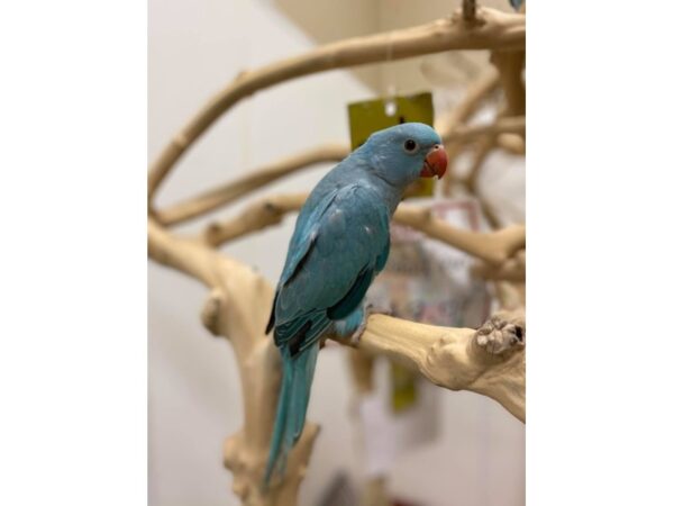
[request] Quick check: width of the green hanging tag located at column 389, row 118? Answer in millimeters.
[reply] I'd say 97 millimetres.
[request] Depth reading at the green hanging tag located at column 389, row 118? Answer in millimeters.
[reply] The depth is 947 millimetres.
